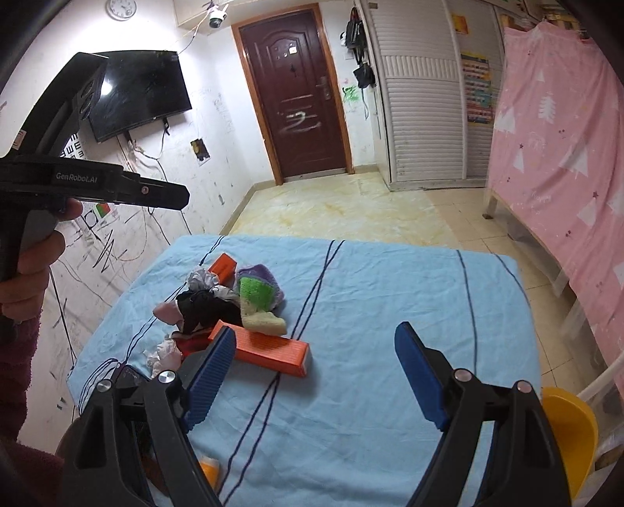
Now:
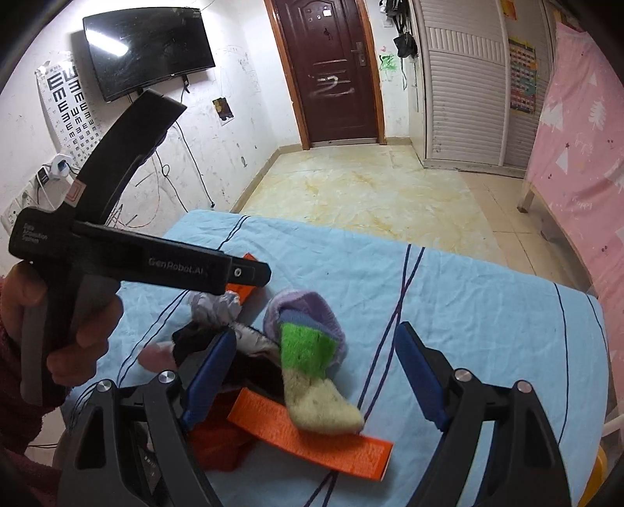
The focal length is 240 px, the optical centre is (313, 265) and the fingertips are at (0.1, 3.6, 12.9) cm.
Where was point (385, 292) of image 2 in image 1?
[313, 269]
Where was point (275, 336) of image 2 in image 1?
[238, 289]
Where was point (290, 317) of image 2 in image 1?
[245, 275]
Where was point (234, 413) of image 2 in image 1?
[212, 335]
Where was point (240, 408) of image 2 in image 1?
[216, 330]
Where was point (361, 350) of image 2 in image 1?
[295, 302]
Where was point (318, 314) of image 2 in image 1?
[263, 275]
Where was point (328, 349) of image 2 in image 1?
[268, 292]
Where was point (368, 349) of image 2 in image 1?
[300, 301]
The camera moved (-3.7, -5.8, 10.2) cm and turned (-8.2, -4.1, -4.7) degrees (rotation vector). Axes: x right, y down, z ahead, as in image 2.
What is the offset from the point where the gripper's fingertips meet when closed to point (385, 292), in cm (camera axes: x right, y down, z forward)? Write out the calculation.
In image 1: (313, 269)
Lens distortion: small
Corrected for the turn = (313, 269) rotated by (8.2, 4.1, 4.7) degrees = (331, 235)
Disparity in y = 235 - 292 = -57 px
Pixels from centre = 235 - 265 = -30 px
Depth = (focal length · move down - pixels from centre · move ahead) / disparity = (240 · (-5.8) - (-30) · 10.2) / (-57) = (-1392 - (-306)) / (-57) = -1086 / (-57) = 19.1 cm
Right of the camera ≈ 6.1 cm
Down from the camera ≈ 2.2 cm
Offset = (right, down, depth) - fingertips = (6.1, 2.2, 19.1) - (0.1, 3.6, 12.9) = (6.0, -1.4, 6.2) cm
Between the fingers? no
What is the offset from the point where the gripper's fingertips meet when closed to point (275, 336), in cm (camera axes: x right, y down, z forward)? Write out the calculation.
In image 1: (238, 289)
Lens distortion: small
Corrected for the turn = (238, 289) rotated by (8.2, 4.1, 4.7) degrees = (256, 249)
Disparity in y = 249 - 336 = -87 px
Pixels from centre = 249 - 265 = -16 px
Depth = (focal length · move down - pixels from centre · move ahead) / disparity = (240 · (-5.8) - (-16) · 10.2) / (-87) = (-1392 - (-163.2)) / (-87) = -1228.8 / (-87) = 14.1 cm
Right of the camera ≈ -2.3 cm
Down from the camera ≈ 4.4 cm
Offset = (right, down, depth) - fingertips = (-2.3, 4.4, 14.1) - (0.1, 3.6, 12.9) = (-2.4, 0.8, 1.2) cm
Between the fingers? maybe
